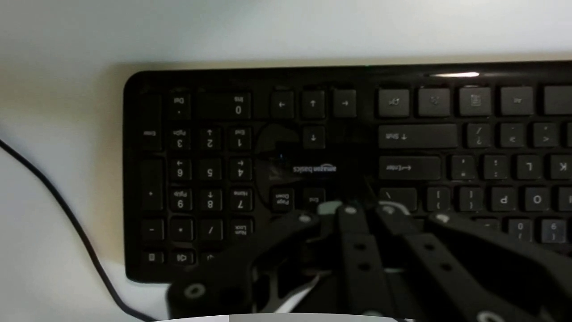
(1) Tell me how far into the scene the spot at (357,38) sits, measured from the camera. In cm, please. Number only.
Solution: 21.0
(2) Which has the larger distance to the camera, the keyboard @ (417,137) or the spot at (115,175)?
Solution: spot at (115,175)
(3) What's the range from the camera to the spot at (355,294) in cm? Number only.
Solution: 7.6
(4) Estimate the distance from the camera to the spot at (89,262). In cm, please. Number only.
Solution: 23.6
